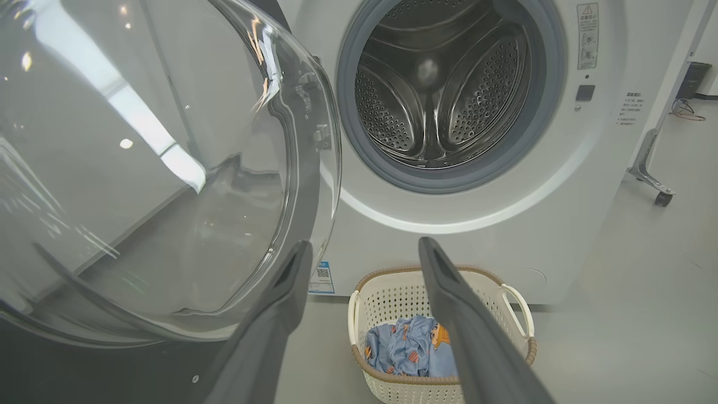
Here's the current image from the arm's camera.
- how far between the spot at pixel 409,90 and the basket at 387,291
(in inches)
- I get 19.0 inches.
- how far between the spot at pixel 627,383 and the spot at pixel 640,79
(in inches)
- I get 20.8 inches.
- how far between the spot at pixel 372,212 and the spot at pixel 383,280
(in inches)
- I get 5.8 inches.
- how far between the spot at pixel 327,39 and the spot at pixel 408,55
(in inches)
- I get 11.6 inches.
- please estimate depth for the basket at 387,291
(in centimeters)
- I'd estimate 58.8 centimeters.
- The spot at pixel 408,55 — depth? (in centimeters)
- 62.2 centimeters from the camera.
